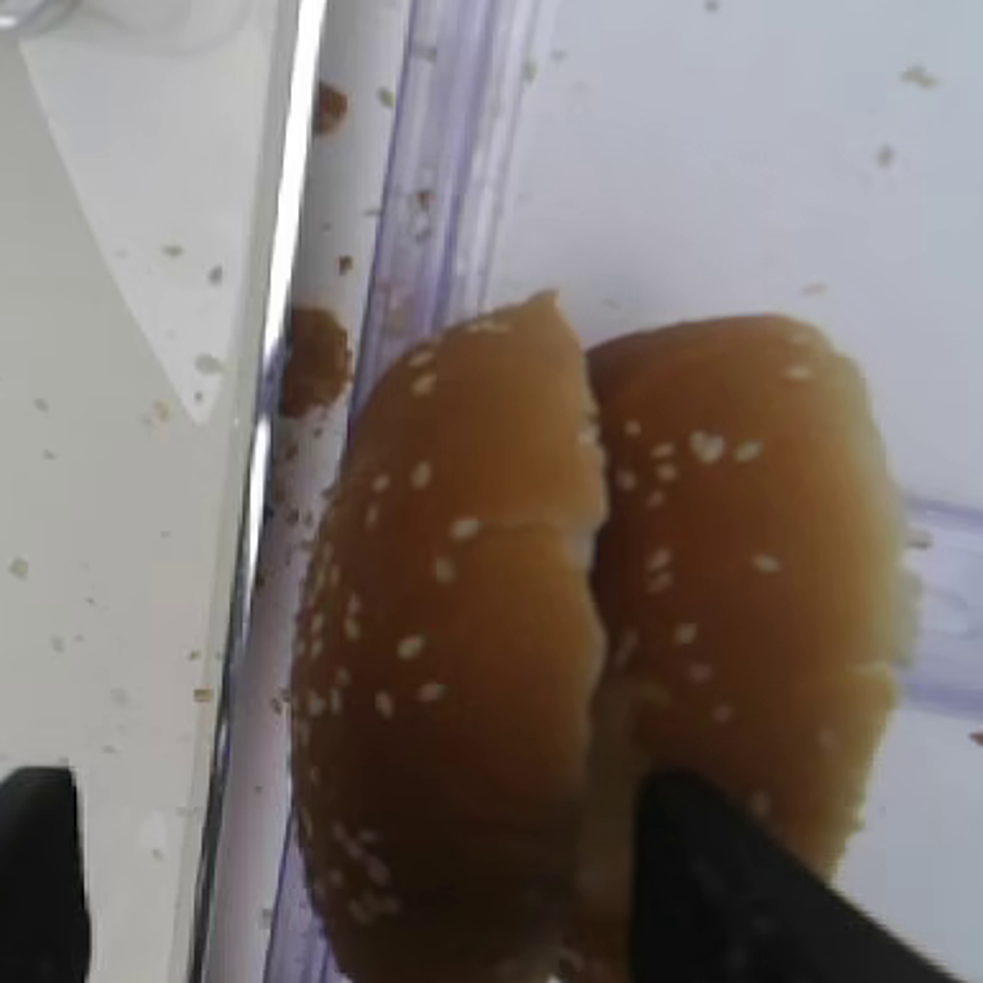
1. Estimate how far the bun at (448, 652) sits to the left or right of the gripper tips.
Right 9 mm.
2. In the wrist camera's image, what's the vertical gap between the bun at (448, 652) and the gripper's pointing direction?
Up 19 mm.
